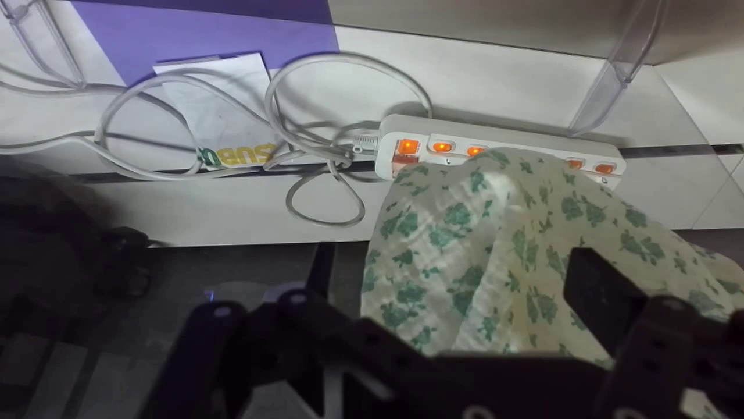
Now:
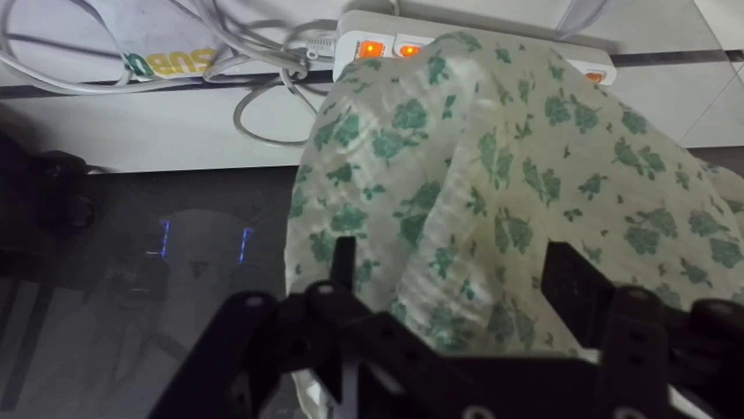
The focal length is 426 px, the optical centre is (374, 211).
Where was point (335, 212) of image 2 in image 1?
[400, 287]
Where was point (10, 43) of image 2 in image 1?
[107, 140]
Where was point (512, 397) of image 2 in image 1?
on the gripper
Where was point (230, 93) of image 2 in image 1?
[282, 180]
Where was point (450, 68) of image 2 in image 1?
[487, 181]
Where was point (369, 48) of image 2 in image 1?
[407, 144]
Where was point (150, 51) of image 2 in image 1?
[221, 146]
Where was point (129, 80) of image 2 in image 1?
[199, 169]
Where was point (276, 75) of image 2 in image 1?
[324, 165]
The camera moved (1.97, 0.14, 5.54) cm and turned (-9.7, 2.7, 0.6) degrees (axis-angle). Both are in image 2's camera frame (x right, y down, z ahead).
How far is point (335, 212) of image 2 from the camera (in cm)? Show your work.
Same point in image 1: (400, 287)
Lens distortion: small
With the camera's turn undone = (400, 287) rotated by (9.7, -2.7, -0.6) degrees = (380, 214)
Shift in x = 380 - 335 = 45 px
Pixels from centre = 380 - 374 = 6 px
Depth = (focal length * move right - pixels from centre * move ahead) / shift = (426 * 1.97 - 6 * 5.54) / 45 = (839.22 - 33.24) / 45 = 805.98 / 45 = 17.9 cm
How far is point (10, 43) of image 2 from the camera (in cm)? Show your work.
Same point in image 1: (107, 140)
Lens distortion: small
With the camera's turn undone = (107, 140) rotated by (9.7, -2.7, -0.6) degrees = (64, 62)
Shift in x = 64 - 10 = 54 px
Pixels from centre = 64 - 374 = -310 px
Depth = (focal length * move right - pixels from centre * move ahead) / shift = (426 * 1.97 - (-310) * 5.54) / 54 = (839.22 - (-1717.4)) / 54 = 2556.62 / 54 = 47.3 cm
